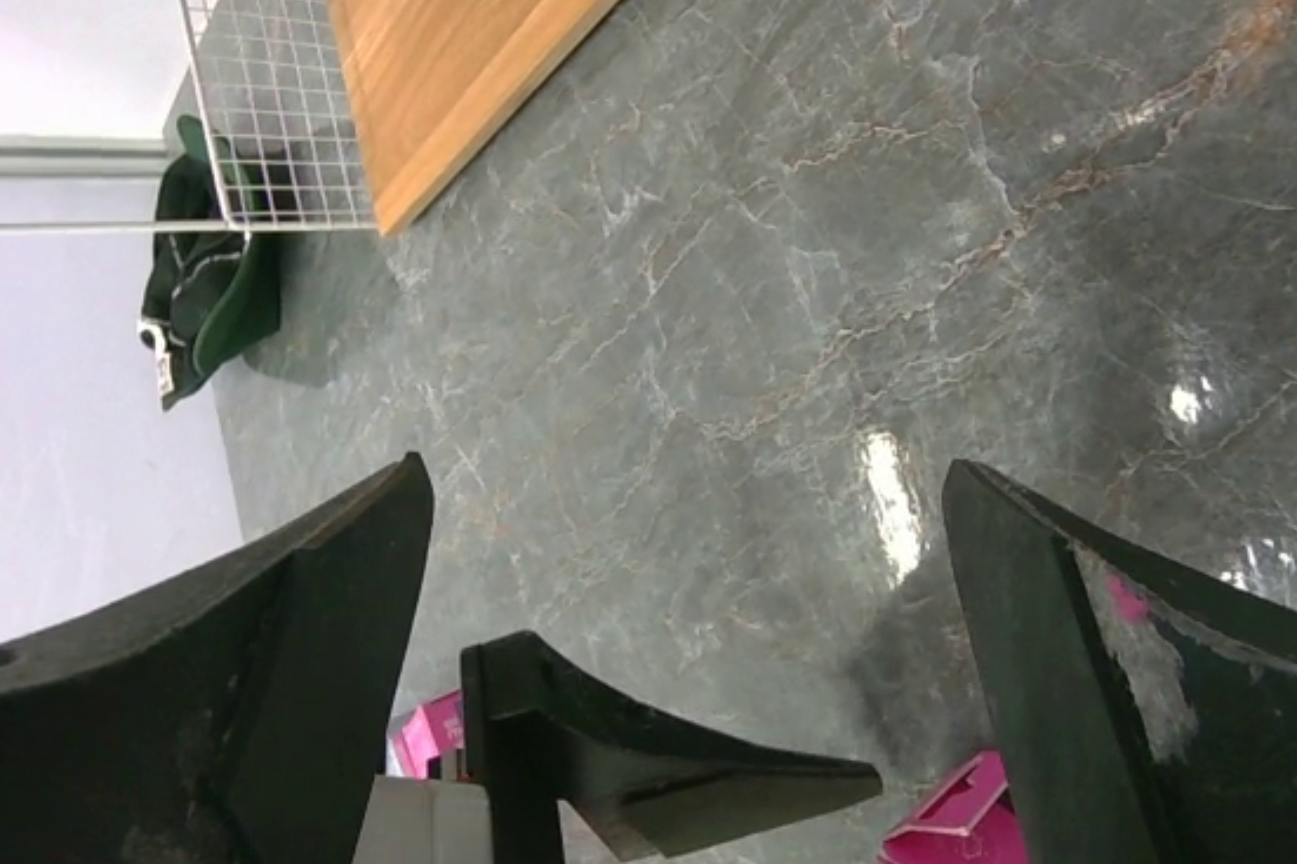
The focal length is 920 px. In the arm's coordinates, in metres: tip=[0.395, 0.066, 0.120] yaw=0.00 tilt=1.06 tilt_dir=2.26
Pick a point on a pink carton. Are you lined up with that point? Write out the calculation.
Pink carton: at (952, 860)
Where the gripper would land if lowered vertically: (1029, 402)
Offset right in the image ≈ 0.002 m
Offset up in the image ≈ -0.104 m
Image right, in the arm's axes = (cos(yaw), sin(yaw)) = (cos(0.00), sin(0.00)) = (1.000, 0.000)
Image up, in the arm's axes = (-sin(yaw), cos(yaw)) = (0.000, 1.000)
Move = offset right × image right + offset up × image up = 0.002 × (1.000, 0.000) + (-0.104) × (0.000, 1.000) = (0.002, -0.104) m
Goal = tip + move = (0.395, 0.066) + (0.002, -0.104) = (0.397, -0.038) m
Distance to move = √(0.002² + (-0.104)²) = 0.104 m
Lined up (within 0.02 m)? 0.104 ≥ 0.02, so no
